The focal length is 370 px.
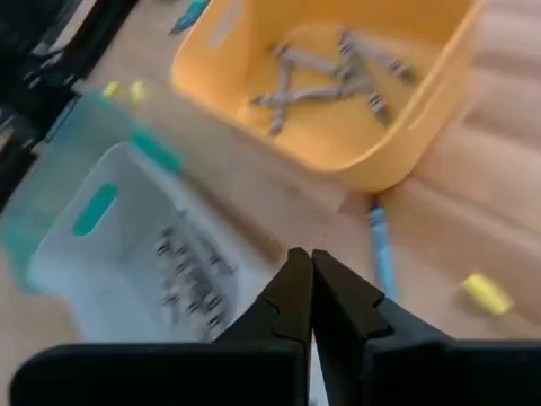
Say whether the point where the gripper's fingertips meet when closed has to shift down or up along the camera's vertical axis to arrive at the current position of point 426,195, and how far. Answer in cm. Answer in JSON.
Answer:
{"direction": "up", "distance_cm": 2.3}

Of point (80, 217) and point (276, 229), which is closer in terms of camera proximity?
point (276, 229)

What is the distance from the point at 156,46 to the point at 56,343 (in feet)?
1.211

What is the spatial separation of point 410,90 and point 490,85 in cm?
5.1

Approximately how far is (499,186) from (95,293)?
1.092ft

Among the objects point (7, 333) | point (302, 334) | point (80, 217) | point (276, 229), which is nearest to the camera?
point (302, 334)

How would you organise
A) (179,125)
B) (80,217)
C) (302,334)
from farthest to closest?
1. (179,125)
2. (80,217)
3. (302,334)

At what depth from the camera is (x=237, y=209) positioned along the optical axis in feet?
1.041

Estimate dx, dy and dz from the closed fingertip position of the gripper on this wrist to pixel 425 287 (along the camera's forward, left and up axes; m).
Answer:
(0.112, -0.082, -0.033)

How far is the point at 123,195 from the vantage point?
1.079ft

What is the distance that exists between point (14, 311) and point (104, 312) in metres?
0.215

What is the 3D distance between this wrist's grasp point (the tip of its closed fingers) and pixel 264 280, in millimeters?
172

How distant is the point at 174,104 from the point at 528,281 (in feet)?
1.202

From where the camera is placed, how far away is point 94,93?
38.8 cm

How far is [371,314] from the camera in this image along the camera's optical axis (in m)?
0.066

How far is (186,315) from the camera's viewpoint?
0.302 meters

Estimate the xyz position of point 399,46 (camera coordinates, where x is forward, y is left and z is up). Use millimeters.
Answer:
(276, -99, 120)

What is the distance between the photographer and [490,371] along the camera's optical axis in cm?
3.4

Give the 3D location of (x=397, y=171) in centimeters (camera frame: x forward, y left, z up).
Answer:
(23.0, -8.1, 2.0)

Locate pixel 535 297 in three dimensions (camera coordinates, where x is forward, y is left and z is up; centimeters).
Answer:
(19.1, -14.3, -5.1)

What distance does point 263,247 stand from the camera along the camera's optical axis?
0.953ft

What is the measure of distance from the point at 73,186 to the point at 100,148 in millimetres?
56

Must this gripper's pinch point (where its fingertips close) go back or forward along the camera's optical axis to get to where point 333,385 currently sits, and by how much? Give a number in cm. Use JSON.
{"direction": "back", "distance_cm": 3.1}

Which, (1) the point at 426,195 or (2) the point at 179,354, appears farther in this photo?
(1) the point at 426,195

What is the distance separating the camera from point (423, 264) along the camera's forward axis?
0.226m

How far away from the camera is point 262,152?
32.3cm

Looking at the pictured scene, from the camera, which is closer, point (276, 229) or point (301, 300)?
point (301, 300)
